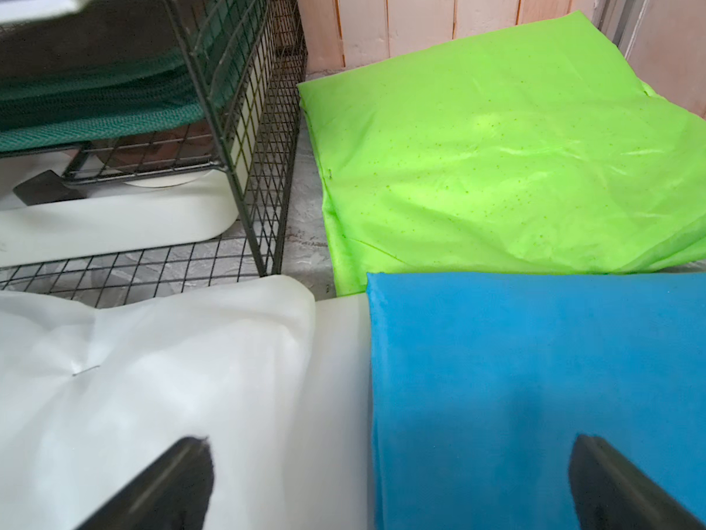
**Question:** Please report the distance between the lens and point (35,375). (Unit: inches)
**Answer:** 6.8 inches

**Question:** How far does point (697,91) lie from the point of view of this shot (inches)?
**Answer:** 11.5 inches

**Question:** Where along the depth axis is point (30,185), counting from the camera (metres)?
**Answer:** 0.219 metres

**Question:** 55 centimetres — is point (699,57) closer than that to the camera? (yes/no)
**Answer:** yes

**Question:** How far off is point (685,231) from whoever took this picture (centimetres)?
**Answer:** 19.6 centimetres

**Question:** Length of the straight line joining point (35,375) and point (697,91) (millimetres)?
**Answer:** 467 millimetres

